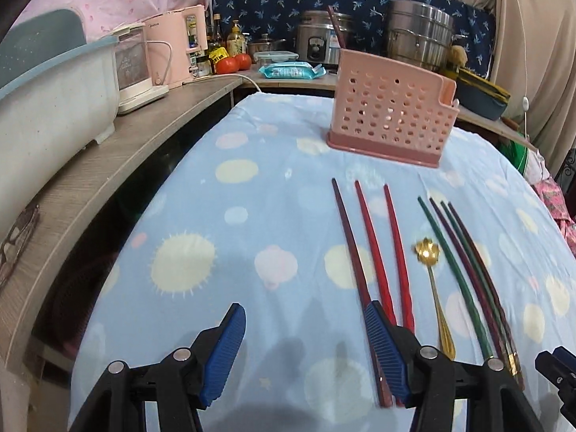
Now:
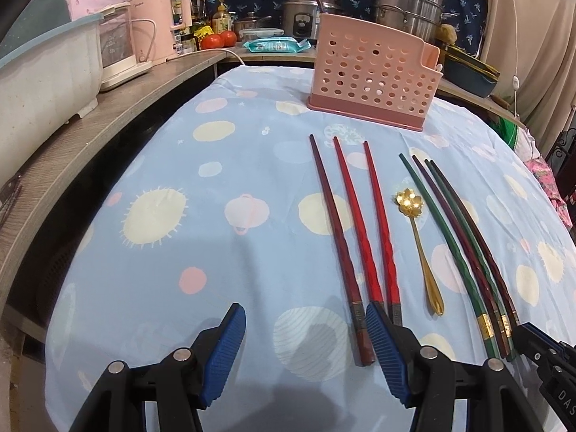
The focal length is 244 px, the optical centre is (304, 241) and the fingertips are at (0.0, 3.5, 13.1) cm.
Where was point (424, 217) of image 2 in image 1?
[441, 265]
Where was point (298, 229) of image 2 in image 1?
[325, 283]
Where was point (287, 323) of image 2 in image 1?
[316, 374]
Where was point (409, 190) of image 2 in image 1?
[427, 239]
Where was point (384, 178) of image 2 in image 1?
[403, 225]
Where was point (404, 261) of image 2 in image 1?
[421, 312]
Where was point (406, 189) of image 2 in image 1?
[424, 238]
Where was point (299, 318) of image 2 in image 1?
[326, 369]
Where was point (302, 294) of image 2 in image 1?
[329, 347]
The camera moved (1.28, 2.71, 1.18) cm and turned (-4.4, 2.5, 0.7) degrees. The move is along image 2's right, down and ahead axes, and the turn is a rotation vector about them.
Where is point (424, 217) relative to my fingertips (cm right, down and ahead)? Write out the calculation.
Same point in image 1: (441, 265)
Lens distortion: too large to triangulate
Depth ≈ 20.4 cm
Right of the camera ≈ 11.1 cm
Down from the camera ≈ -2.2 cm
Offset = (right, down, depth) - fingertips = (11.1, -2.2, 20.4) - (0.0, 3.5, 13.1) = (11.1, -5.7, 7.3) cm
Between the fingers? no
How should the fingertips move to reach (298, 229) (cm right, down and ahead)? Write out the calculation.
Same point in image 1: (325, 283)
Lens distortion: small
With the camera's turn undone = (325, 283) rotated by (4.4, -2.5, -0.7) degrees = (315, 264)
Shift in y = 264 - 229 = 35 px
Pixels from centre = 264 - 241 = 23 px
Depth = (focal length * move down - pixels from centre * move ahead) / shift = (244 * 2.71 - 23 * 1.18) / 35 = (661.24 - 27.14) / 35 = 634.1 / 35 = 18.1 cm
Right of the camera = (x - centre x) * depth / focal length = (298 - 304) * 18.1 / 244 = -0.4 cm
Down from the camera = (y - centre y) * depth / focal length = (229 - 241) * 18.1 / 244 = -0.9 cm
Offset = (right, down, depth) - fingertips = (-0.4, -0.9, 18.1) - (0.0, 3.5, 13.1) = (-0.4, -4.4, 5.0) cm
Between the fingers? no
